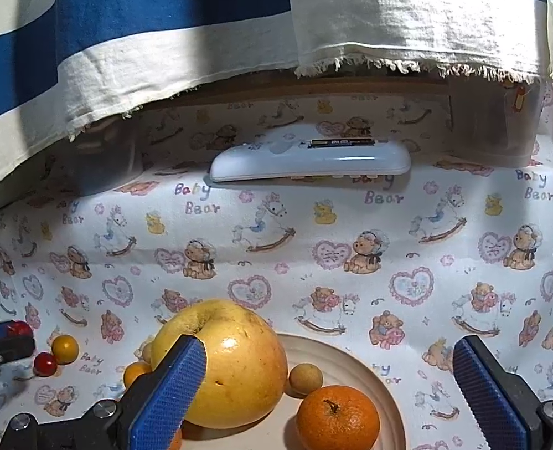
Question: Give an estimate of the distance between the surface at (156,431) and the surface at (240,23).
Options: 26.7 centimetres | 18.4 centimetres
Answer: 26.7 centimetres

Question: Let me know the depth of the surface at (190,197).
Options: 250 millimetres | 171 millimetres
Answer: 250 millimetres

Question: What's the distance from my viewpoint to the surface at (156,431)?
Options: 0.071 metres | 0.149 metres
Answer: 0.071 metres

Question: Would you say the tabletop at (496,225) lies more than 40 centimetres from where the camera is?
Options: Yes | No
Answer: No

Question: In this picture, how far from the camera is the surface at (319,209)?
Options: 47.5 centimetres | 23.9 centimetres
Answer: 23.9 centimetres

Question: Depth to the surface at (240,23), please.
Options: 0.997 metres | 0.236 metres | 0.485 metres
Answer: 0.236 metres

